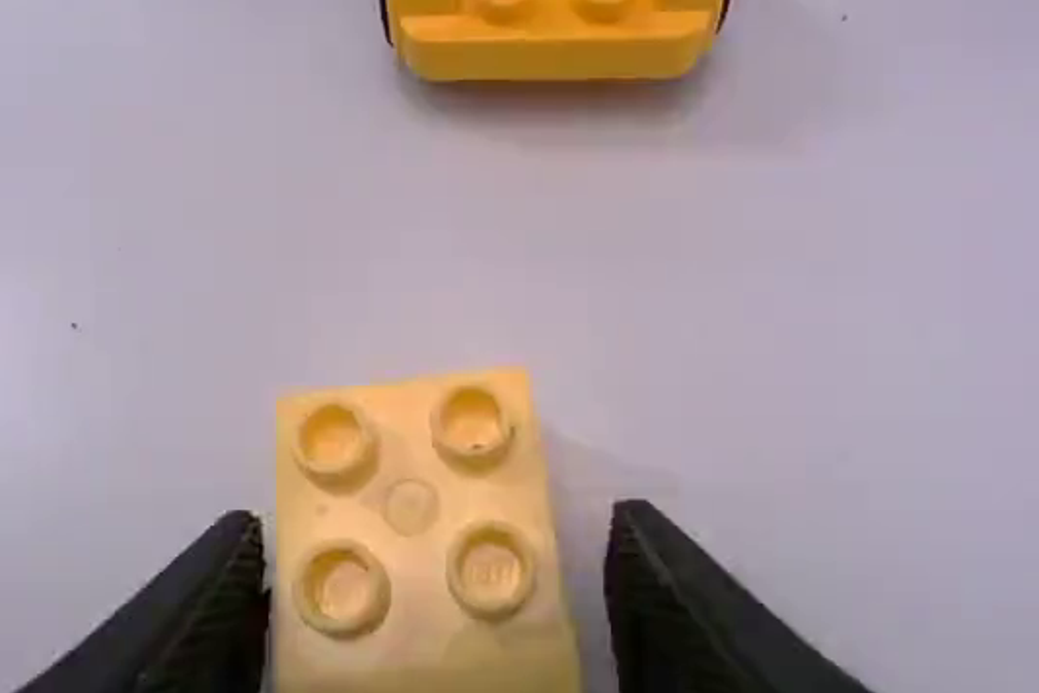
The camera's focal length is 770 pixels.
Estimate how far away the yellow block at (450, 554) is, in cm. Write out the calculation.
Physical size ~ 3.0 cm
Edges: (277, 567), (555, 547)
Size in pixels = sqrt((555 - 277)**2 + (567 - 547)**2) = 279 px
Depth = focal length * physical size / size in pixels = 770 * 3.0 / 279 = 8.3 cm
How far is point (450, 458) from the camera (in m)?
0.086
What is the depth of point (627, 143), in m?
0.136
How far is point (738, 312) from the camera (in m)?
0.117
